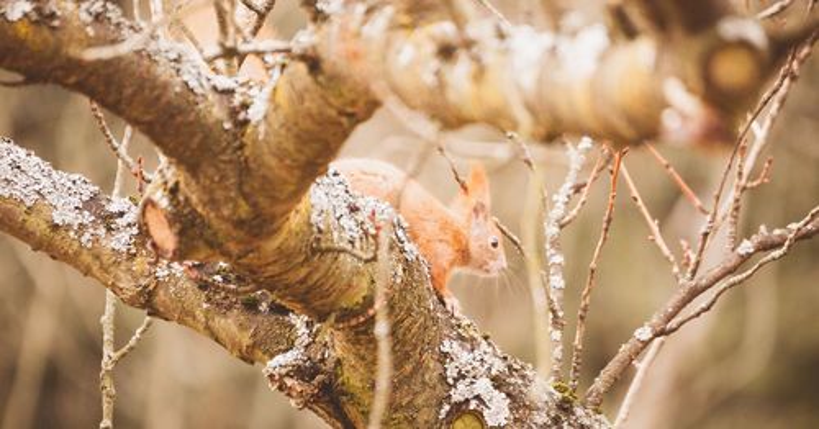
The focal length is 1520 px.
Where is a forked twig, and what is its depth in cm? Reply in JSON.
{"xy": [593, 275], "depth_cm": 106.2}
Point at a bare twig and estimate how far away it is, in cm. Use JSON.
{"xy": [557, 254], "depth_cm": 108.9}
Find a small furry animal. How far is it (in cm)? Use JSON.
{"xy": [436, 220], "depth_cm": 145.2}
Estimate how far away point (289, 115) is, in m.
0.81
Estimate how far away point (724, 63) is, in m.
0.67
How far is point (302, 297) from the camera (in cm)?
91.3
